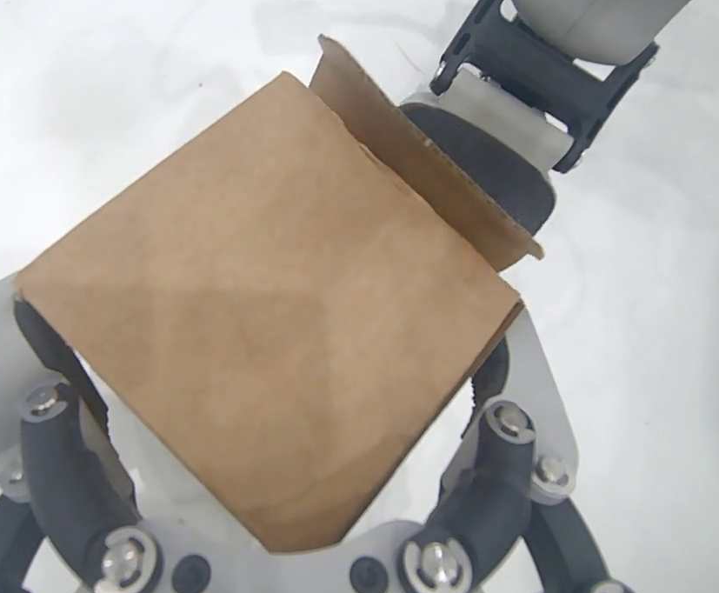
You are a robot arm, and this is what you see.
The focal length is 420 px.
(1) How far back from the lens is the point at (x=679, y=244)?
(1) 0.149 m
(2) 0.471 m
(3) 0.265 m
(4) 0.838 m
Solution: 3
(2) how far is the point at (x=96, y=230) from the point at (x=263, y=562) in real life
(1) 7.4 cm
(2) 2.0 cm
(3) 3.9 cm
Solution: 1
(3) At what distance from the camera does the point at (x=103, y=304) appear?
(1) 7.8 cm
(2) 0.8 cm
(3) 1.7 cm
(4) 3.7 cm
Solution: 1
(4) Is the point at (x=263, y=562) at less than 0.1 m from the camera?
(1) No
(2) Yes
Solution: 2
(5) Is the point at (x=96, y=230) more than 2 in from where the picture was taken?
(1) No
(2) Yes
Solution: 2
